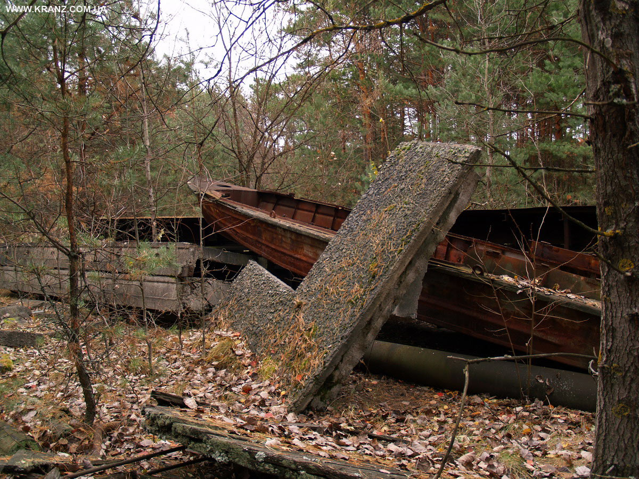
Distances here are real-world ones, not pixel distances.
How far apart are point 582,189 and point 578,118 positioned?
8.93 feet

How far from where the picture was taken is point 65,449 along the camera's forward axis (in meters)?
3.35

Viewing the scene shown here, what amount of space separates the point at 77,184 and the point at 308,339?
3.34 meters

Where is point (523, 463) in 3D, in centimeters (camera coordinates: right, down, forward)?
(141, 154, 313)

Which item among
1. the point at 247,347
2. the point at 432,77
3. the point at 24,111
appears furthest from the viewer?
the point at 432,77

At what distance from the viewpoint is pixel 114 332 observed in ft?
12.7

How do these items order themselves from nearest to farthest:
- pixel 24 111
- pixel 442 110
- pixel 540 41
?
pixel 540 41 < pixel 24 111 < pixel 442 110

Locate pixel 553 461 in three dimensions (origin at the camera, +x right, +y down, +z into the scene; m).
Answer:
(1.66, 1.58, 3.23)

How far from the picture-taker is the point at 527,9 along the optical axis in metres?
2.38

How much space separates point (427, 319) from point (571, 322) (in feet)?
5.05

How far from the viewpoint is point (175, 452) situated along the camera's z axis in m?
3.34

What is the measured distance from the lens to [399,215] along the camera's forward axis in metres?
4.80

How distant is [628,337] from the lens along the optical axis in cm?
192

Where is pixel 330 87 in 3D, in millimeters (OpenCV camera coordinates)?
(381, -5305, 15867)

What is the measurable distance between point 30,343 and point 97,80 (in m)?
4.71

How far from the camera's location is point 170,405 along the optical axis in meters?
3.47

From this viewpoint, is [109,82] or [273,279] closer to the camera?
[273,279]

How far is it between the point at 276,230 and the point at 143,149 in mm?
3462

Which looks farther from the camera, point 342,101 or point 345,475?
point 342,101

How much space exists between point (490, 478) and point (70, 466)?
264 centimetres

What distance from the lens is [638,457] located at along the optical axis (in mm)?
1921

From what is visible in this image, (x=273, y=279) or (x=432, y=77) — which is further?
(x=432, y=77)

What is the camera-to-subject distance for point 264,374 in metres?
4.75
